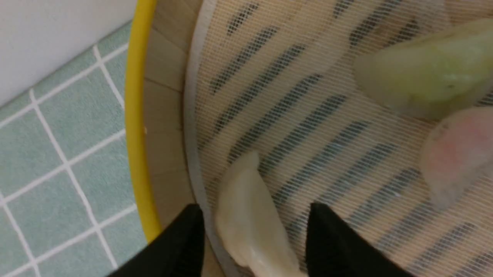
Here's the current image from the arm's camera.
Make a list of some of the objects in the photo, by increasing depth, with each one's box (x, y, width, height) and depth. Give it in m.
pale green vegetable: [354, 18, 139, 101]; 0.125 m
pink radish: [420, 107, 73, 103]; 0.125 m
pale orange vegetable: [215, 152, 92, 125]; 0.139 m
striped beige cloth: [184, 0, 309, 277]; 0.149 m

